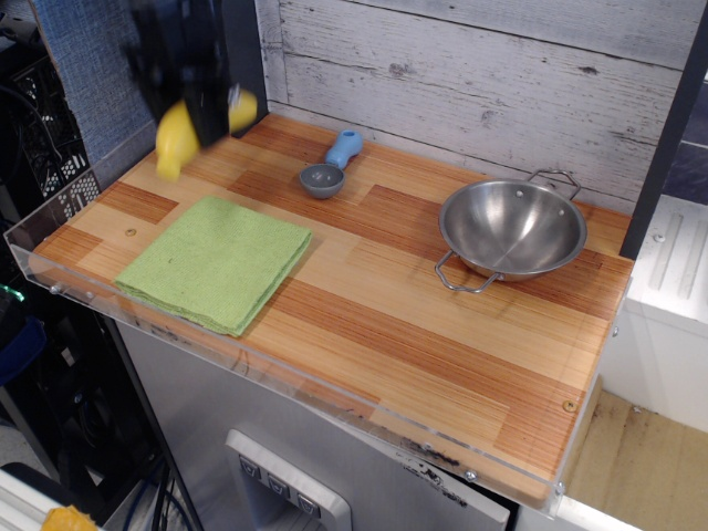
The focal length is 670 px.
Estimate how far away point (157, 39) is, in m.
0.439
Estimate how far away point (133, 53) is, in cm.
46.9
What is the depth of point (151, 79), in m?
0.474
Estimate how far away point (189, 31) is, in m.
0.449
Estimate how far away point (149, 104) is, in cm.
48.6
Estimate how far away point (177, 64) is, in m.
0.445
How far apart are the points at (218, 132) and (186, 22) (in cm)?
7.8
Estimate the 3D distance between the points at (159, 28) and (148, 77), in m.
0.053
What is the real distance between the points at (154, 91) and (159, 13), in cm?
6.7
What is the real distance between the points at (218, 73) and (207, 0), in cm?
5.7
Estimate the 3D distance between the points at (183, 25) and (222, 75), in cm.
4.3
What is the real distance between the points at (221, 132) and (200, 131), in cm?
2.3
